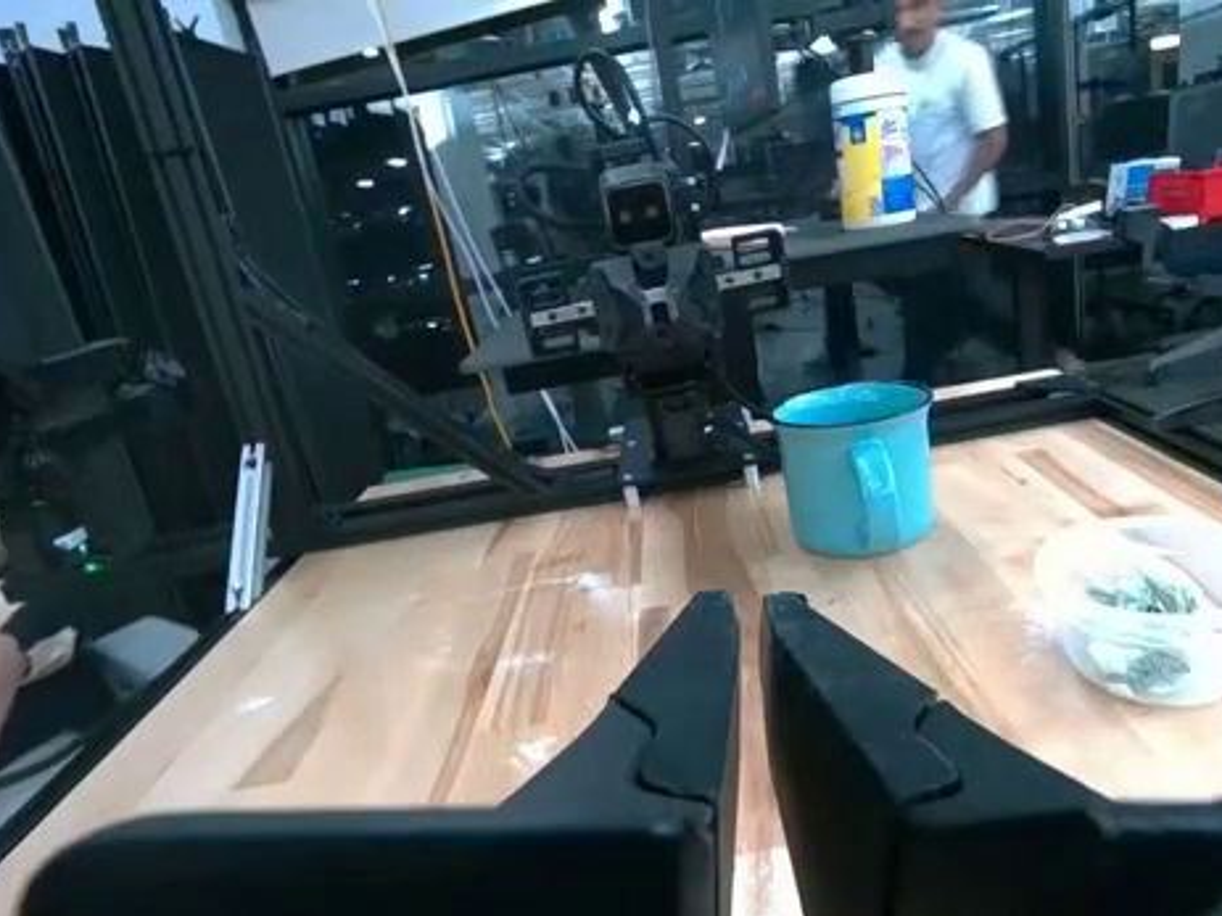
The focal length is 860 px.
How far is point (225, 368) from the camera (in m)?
0.725
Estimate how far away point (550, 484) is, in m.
0.801
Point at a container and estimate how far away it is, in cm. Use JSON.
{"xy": [853, 426], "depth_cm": 53.8}
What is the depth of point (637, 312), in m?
0.558
